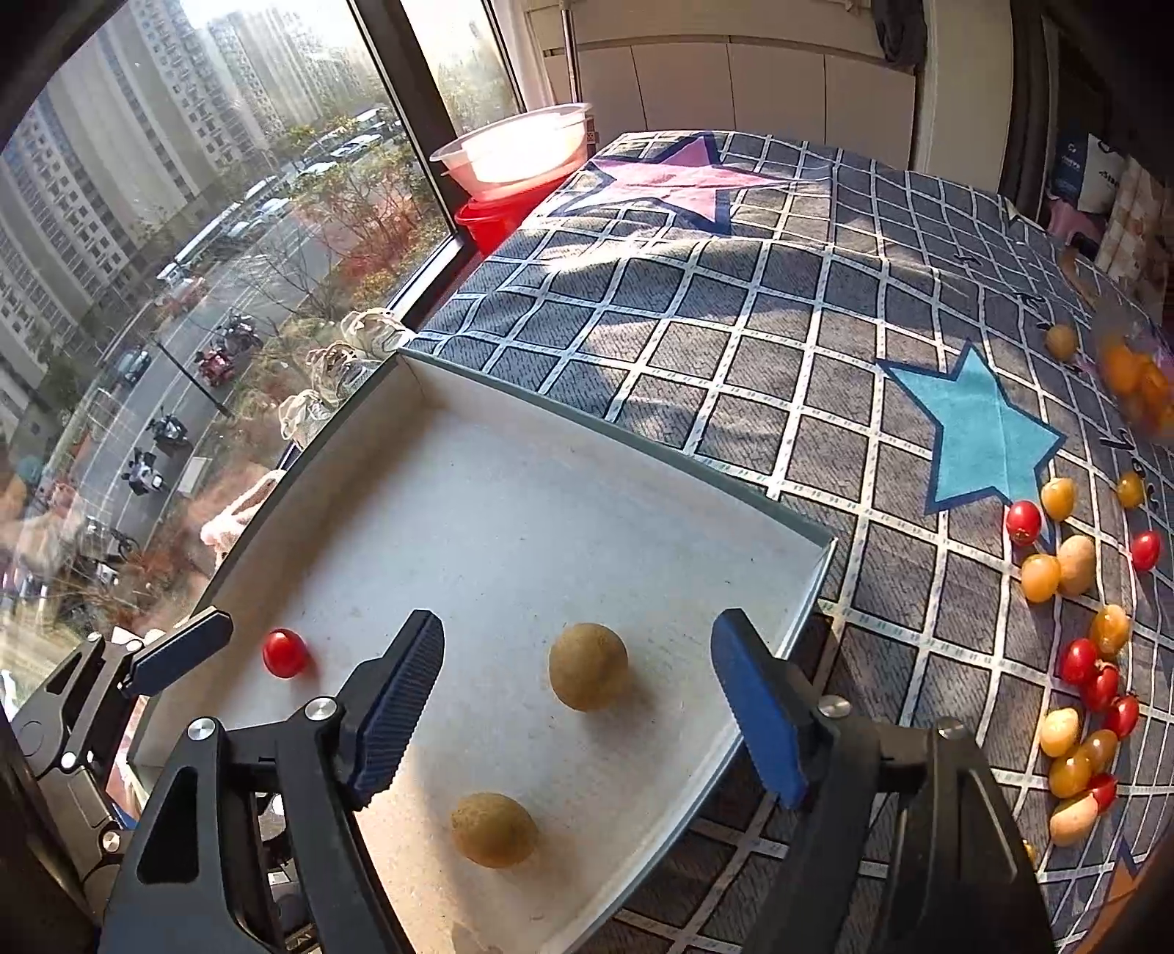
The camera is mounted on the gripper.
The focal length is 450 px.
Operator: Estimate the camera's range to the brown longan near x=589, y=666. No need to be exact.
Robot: 5 in
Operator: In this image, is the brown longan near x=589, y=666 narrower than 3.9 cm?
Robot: yes
